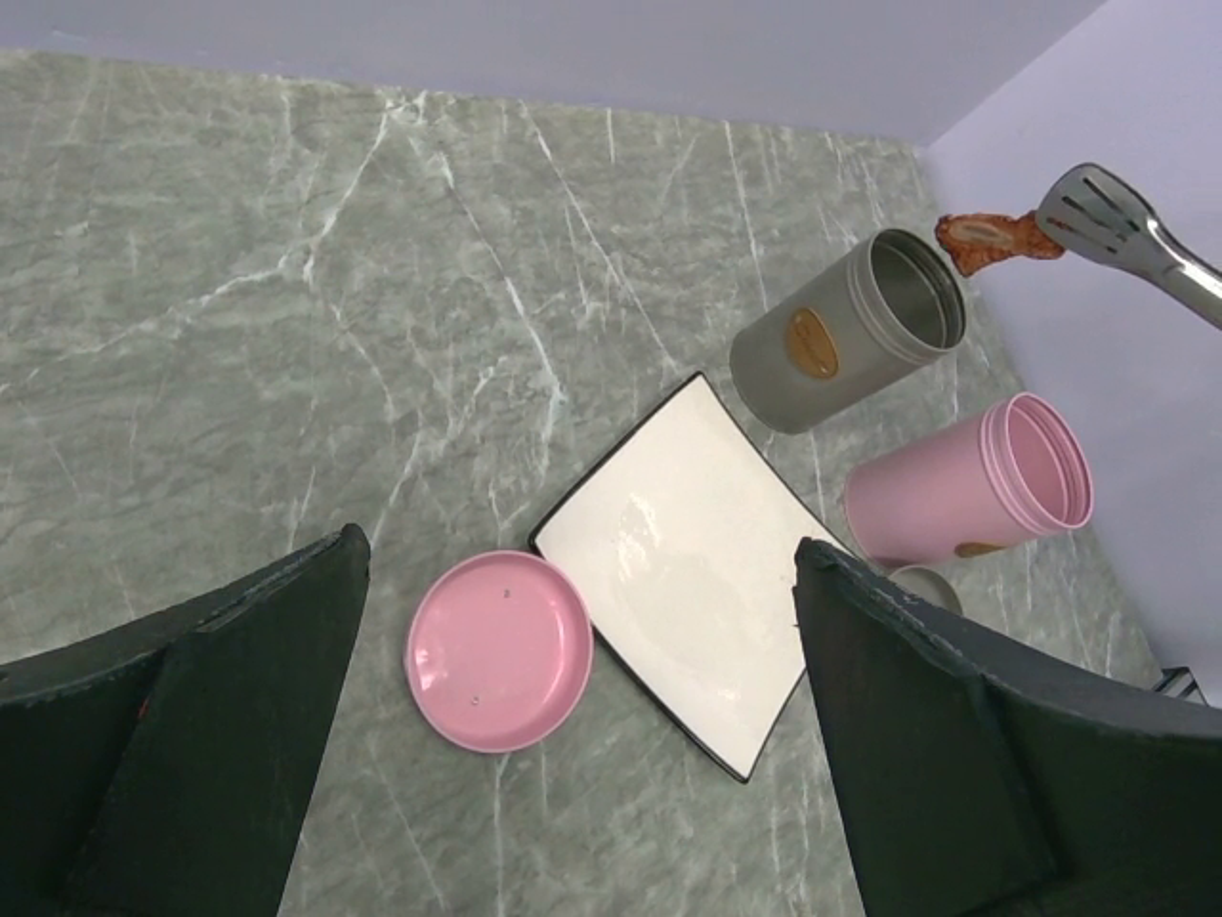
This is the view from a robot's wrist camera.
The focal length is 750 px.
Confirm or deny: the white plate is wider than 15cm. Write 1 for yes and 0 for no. 1
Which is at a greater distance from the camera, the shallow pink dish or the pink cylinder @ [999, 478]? the pink cylinder
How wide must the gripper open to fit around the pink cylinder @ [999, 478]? around 9.9cm
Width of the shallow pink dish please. around 11.3cm
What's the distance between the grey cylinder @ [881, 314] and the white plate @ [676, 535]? around 20.9cm
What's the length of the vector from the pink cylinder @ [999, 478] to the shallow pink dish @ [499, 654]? around 37.1cm
